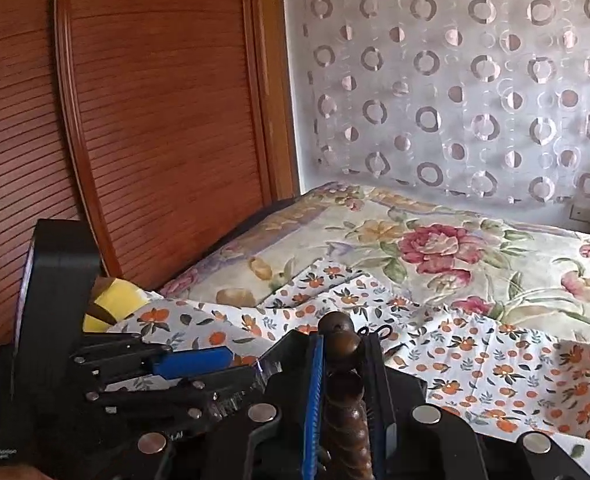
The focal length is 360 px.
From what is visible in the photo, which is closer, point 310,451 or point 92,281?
point 310,451

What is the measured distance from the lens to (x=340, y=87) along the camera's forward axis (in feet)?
6.692

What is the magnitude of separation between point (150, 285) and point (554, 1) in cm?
213.9

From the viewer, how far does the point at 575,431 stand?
0.351m

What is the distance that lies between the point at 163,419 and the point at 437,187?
2054 millimetres

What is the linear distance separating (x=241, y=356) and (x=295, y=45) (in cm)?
219.6

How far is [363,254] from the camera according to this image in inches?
41.28

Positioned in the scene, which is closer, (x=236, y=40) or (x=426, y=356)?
(x=426, y=356)

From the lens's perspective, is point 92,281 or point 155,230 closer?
point 92,281

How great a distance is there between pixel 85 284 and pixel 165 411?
0.252ft

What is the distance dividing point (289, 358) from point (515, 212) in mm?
1905

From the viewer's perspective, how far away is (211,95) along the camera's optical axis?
43.13 inches

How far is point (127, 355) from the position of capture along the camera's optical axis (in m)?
0.203

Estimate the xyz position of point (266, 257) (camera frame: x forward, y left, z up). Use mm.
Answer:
(1000, 80, -48)

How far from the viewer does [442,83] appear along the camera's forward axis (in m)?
1.685

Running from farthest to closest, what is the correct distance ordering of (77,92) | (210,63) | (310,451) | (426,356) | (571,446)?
(210,63), (77,92), (426,356), (571,446), (310,451)

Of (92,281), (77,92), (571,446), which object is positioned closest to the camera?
(92,281)

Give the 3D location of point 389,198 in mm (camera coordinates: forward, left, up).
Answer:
(1372, -370, 167)

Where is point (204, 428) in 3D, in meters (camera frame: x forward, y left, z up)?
(0.154, 0.047, -0.091)

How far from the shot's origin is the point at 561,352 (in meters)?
0.561

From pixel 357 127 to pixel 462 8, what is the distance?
0.964 meters

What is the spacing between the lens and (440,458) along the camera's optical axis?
5.8 centimetres

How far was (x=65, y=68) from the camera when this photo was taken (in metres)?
0.671
